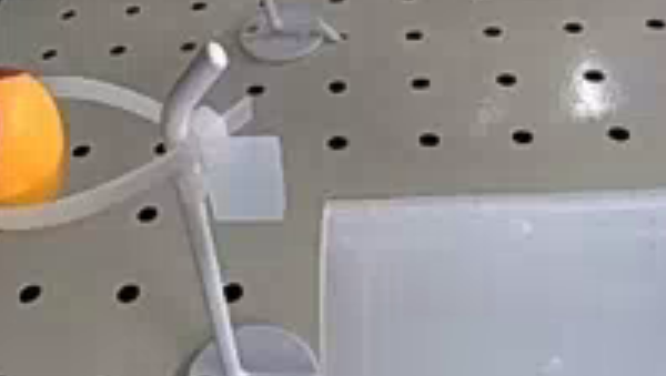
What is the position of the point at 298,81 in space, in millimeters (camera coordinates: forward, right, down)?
(261, -13, -39)

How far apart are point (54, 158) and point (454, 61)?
0.579ft

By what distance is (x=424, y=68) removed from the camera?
0.263 m

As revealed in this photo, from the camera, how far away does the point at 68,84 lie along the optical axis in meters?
0.127

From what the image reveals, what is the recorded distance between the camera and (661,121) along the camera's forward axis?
238 mm

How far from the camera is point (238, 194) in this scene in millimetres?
122

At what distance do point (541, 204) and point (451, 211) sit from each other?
0.011 m

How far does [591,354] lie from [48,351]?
0.494 ft

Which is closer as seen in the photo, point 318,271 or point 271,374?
point 271,374

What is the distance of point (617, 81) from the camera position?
0.830 feet

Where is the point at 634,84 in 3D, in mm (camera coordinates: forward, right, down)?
(251, 99, -35)

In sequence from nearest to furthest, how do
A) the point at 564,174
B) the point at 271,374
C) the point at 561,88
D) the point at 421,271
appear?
the point at 421,271 → the point at 271,374 → the point at 564,174 → the point at 561,88

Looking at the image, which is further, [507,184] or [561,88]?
[561,88]

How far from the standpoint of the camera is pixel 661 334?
0.256ft

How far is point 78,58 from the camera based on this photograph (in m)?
0.279

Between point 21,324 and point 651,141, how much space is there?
19.3 cm

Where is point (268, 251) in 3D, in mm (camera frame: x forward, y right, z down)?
(208, -19, 18)

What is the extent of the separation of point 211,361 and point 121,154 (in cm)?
8.9

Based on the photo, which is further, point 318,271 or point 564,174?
point 564,174

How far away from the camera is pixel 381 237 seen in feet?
0.279

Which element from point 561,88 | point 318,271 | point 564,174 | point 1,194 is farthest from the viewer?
point 561,88

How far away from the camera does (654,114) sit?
241 millimetres

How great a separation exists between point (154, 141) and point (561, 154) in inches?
5.14
